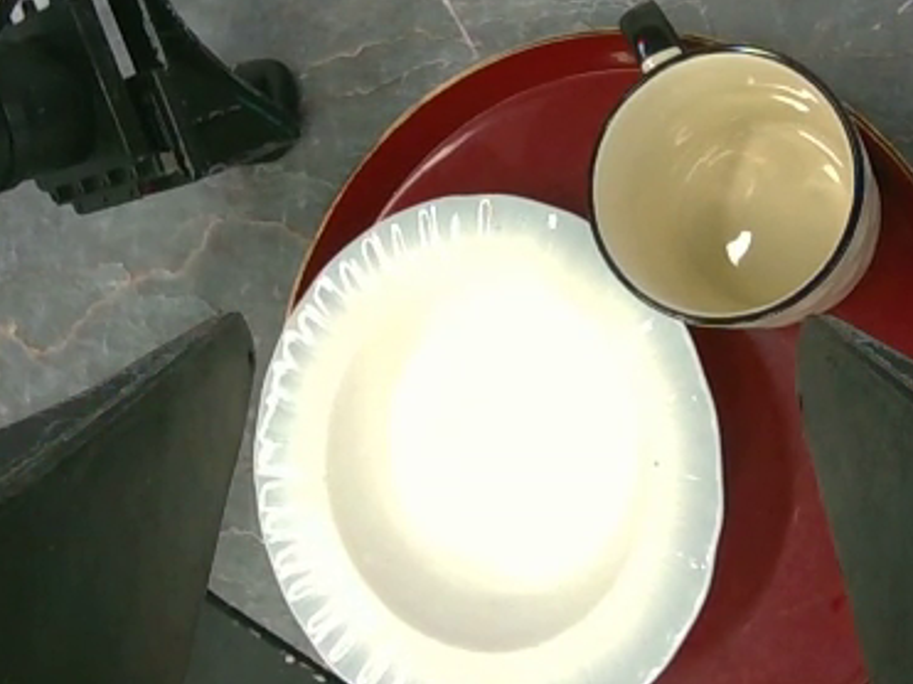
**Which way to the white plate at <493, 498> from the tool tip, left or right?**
left

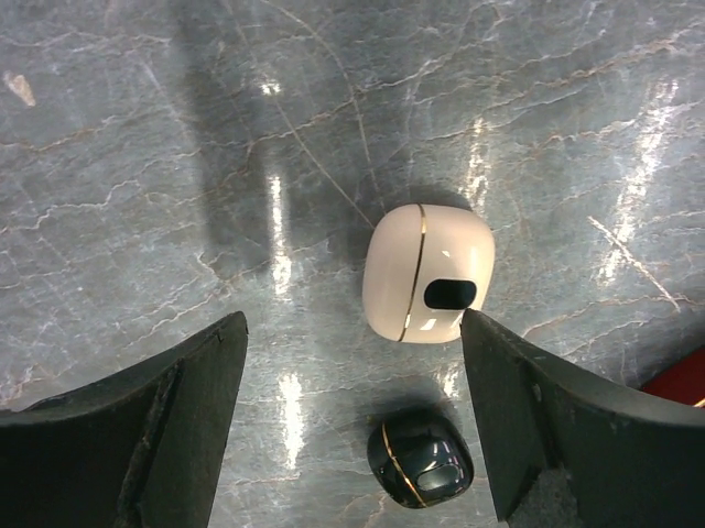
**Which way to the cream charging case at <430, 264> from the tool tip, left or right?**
right

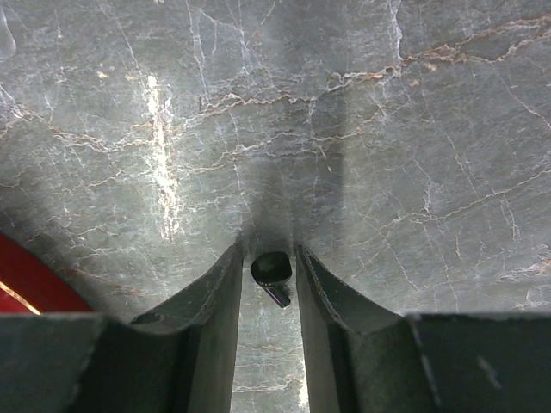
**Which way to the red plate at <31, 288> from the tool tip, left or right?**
left

